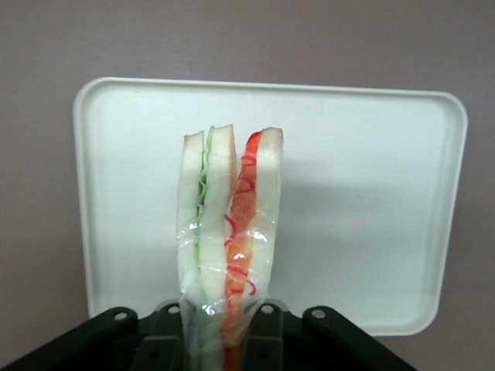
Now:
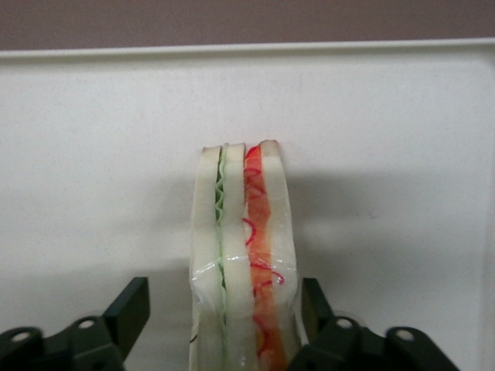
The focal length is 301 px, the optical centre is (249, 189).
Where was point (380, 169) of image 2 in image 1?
[366, 167]
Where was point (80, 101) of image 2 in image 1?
[185, 110]
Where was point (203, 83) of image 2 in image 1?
[261, 105]
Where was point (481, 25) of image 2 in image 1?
[434, 82]
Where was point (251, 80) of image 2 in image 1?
[291, 105]
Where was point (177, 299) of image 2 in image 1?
hidden
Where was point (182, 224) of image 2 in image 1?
hidden
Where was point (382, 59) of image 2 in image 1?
[373, 98]
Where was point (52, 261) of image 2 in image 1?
[156, 209]
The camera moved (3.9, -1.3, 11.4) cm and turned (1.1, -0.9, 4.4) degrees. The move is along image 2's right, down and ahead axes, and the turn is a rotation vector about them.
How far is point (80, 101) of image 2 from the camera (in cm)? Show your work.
Same point in image 1: (185, 110)
Lens distortion: small
With the camera's turn undone = (185, 110) rotated by (-1.1, 0.9, -4.4) degrees = (185, 121)
Disparity in x = 185 − 80 = 105 px
Pixels from centre = 185 − 249 = -64 px
Depth = (focal length × move right − pixels from centre × move ahead) ÷ disparity = (301 × 3.9 − (-64) × 11.4) ÷ 105 = (1173.9 − (-729.6)) ÷ 105 = 1903.5 ÷ 105 = 18.1 cm
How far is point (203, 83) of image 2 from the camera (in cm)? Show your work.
Same point in image 1: (261, 105)
Lens distortion: small
With the camera's turn undone = (261, 105) rotated by (-1.1, 0.9, -4.4) degrees = (259, 110)
Disparity in x = 259 − 203 = 56 px
Pixels from centre = 259 − 249 = 10 px
Depth = (focal length × move right − pixels from centre × move ahead) ÷ disparity = (301 × 3.9 − 10 × 11.4) ÷ 56 = (1173.9 − 114) ÷ 56 = 1059.9 ÷ 56 = 18.9 cm
